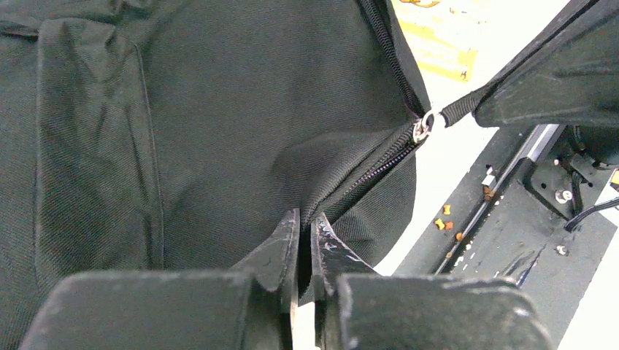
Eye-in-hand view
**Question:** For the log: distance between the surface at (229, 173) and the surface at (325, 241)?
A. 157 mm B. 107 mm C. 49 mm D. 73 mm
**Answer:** A. 157 mm

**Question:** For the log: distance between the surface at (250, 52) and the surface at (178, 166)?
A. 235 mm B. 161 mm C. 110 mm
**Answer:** C. 110 mm

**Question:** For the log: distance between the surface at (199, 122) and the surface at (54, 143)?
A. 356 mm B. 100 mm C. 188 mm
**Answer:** B. 100 mm

